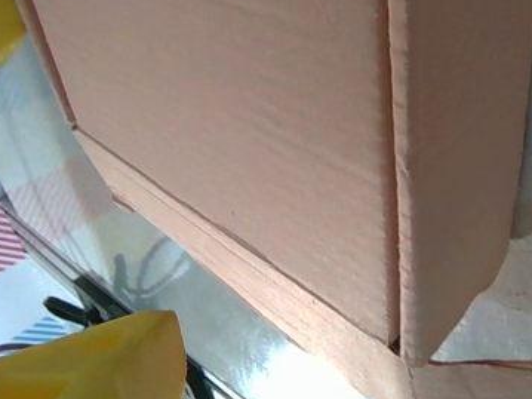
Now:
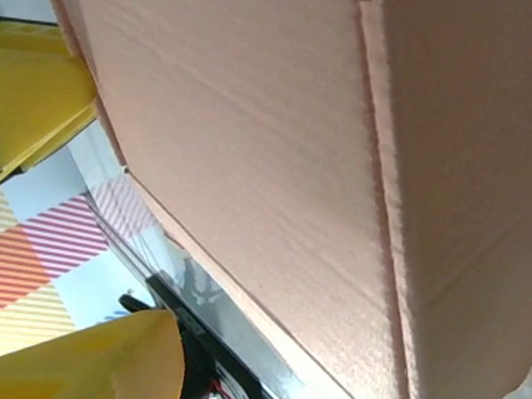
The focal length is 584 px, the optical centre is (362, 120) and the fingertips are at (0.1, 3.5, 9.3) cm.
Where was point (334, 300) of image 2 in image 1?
[320, 196]
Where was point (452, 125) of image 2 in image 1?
out of view
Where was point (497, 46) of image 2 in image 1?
out of view
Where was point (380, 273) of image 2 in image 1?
[376, 144]
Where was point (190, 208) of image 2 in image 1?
[153, 147]
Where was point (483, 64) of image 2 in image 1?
out of view
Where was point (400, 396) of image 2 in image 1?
[388, 284]
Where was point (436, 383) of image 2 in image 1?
[427, 259]
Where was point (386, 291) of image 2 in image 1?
[381, 164]
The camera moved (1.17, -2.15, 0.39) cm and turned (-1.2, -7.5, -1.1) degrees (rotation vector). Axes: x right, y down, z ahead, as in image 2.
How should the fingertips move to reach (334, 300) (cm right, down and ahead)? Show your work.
Same point in image 1: (320, 196)
Lens distortion: small
Without the rotation = (320, 196) rotated by (1.2, 7.5, 1.1) degrees = (395, 183)
Shift in y = 183 − 300 = -117 px
Pixels from centre = 183 − 120 = 63 px
Depth = (focal length × move down − pixels from centre × move ahead) / shift = (584 × (-2.15) − 63 × 0.39) / (-117) = (-1255.6 − 24.57) / (-117) = -1280.17 / (-117) = 10.9 cm
Right of the camera = (x − centre x) × depth / focal length = (334 − 362) × 10.9 / 584 = -0.5 cm
Down from the camera = (y − centre y) × depth / focal length = (300 − 120) × 10.9 / 584 = 3.4 cm
From the fingertips = (right, down, depth) − fingertips = (-0.5, 3.4, 10.9) − (0.1, 3.5, 9.3) = (-0.6, -0.1, 1.6) cm
Between the fingers? no
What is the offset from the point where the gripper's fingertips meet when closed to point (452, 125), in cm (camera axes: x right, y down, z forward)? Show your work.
Same point in image 1: out of view, so can't triangulate
Estimated depth ≈ 7.8 cm
Right of the camera = (x − centre x) × depth / focal length = (452 − 362) × 7.8 / 584 = 1.2 cm
Down from the camera = (y − centre y) × depth / focal length = (125 − 120) × 7.8 / 584 = 0.1 cm
From the fingertips = (right, down, depth) − fingertips = (1.2, 0.1, 7.8) − (0.1, 3.5, 9.3) = (1.1, -3.4, -1.5) cm
Between the fingers? no
